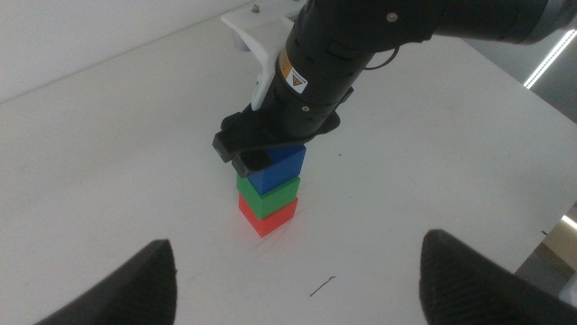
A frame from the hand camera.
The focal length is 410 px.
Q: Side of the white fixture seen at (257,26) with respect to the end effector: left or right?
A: left
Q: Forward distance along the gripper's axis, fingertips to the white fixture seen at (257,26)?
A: approximately 21.2 cm
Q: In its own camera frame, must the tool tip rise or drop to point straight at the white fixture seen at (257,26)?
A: up
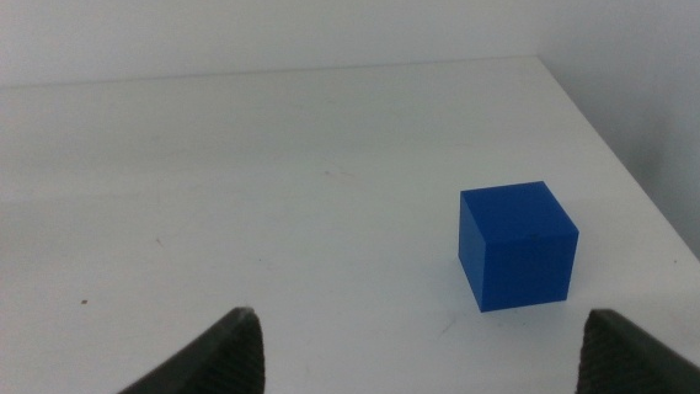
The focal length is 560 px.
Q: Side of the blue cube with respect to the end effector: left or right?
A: right
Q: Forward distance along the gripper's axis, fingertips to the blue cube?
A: approximately 16.2 cm
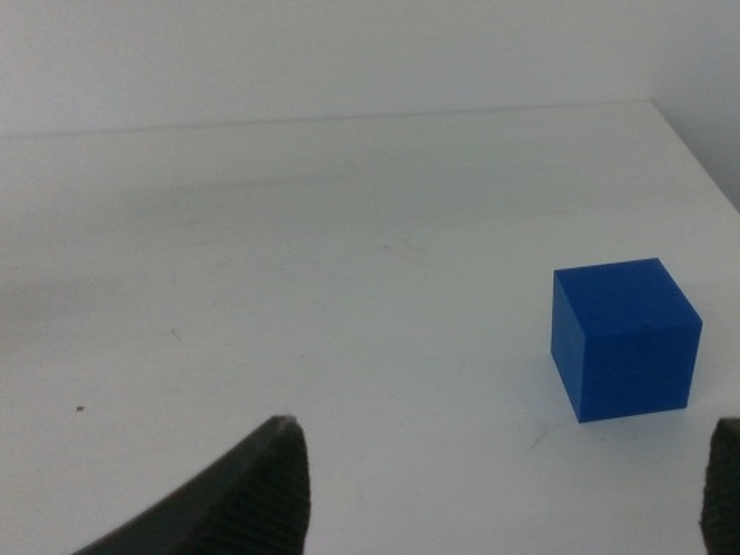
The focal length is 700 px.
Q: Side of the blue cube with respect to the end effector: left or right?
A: right
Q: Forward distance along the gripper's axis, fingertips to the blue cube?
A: approximately 16.0 cm
